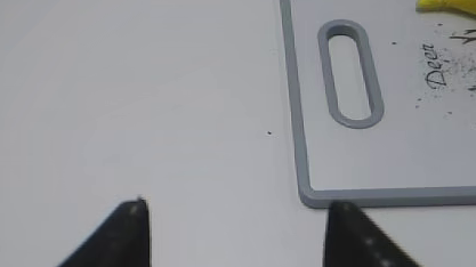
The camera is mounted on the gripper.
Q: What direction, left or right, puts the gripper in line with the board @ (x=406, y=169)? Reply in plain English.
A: Horizontally, the board @ (x=406, y=169) is offset from the gripper to the right.
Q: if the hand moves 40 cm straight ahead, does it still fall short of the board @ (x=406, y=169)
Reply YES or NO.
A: NO
